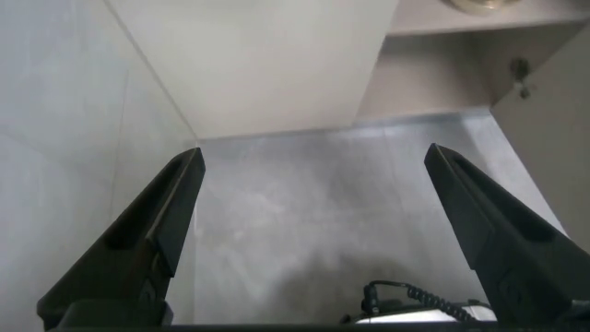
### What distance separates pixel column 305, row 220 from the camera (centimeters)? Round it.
roughly 80 cm

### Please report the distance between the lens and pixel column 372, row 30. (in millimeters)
roughly 475 mm

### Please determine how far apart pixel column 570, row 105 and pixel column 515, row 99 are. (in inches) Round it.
roughly 5 in

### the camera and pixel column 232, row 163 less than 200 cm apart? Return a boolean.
true

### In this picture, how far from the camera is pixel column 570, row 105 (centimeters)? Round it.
roughly 58 cm

